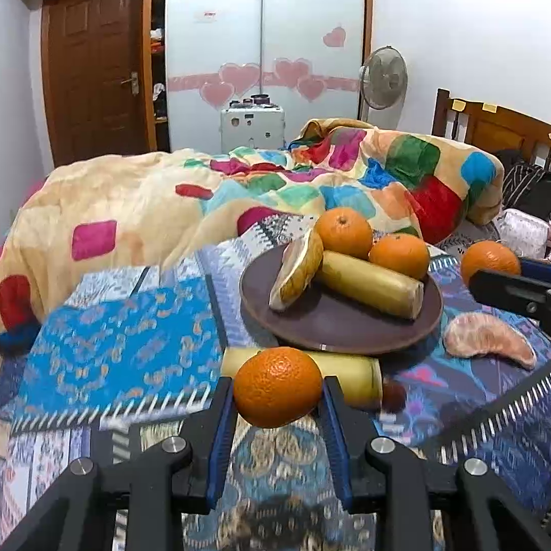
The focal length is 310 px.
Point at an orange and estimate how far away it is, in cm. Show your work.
Position in the image: (277, 386)
Endpoints: (237, 406), (317, 366)
Size in pixels = √((317 - 237)² + (406 - 366)²) = 89 px
Physical size ≈ 3.2 cm
Distance from the camera = focal length · physical size / size in pixels = 310 · 3.2 / 89 = 11.1 cm
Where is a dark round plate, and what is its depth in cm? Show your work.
Position in the image: (322, 321)
Endpoints: (240, 285), (435, 327)
Size in pixels = √((435 - 240)² + (327 - 285)²) = 199 px
Physical size ≈ 17.6 cm
Distance from the camera = focal length · physical size / size in pixels = 310 · 17.6 / 199 = 27.4 cm
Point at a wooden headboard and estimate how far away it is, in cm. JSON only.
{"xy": [512, 126], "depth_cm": 93.8}
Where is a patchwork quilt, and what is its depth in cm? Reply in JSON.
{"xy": [110, 211], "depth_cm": 52.3}
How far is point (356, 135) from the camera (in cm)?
83.4
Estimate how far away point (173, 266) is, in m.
0.469
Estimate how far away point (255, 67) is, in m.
1.563
